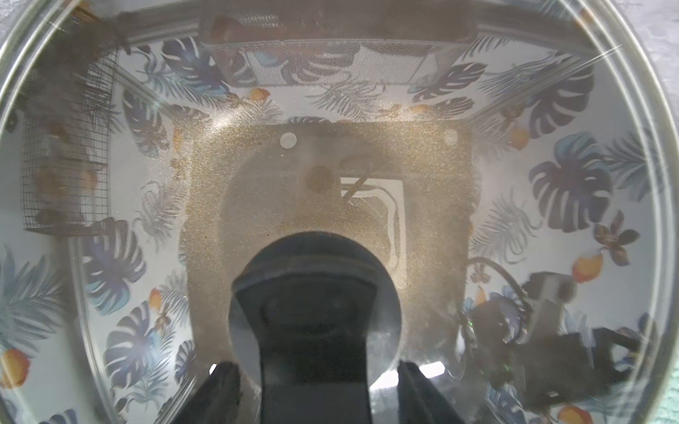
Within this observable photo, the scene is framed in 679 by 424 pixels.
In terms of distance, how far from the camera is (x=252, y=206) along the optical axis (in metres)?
0.214

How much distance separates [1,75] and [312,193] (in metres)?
0.157

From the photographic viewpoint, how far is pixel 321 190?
8.44 inches

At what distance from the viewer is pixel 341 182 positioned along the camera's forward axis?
0.214 metres

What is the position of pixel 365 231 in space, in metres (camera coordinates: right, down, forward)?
(0.017, 0.012, 0.220)

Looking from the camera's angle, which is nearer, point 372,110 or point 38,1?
point 38,1

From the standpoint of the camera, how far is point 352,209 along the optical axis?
0.217m

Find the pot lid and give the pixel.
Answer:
[109,172]

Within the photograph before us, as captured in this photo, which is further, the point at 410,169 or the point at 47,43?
the point at 410,169

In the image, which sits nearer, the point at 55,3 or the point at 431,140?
the point at 55,3

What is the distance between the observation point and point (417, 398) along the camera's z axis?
3.24 inches

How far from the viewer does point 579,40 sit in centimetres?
13.8

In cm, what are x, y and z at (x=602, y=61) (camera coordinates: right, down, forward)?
(10.8, -5.8, 13.6)

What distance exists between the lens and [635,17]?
210 mm

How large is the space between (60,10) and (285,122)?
119 millimetres

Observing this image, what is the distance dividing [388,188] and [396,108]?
49 mm

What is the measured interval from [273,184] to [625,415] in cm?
20.9

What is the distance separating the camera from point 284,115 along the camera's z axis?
0.206 meters
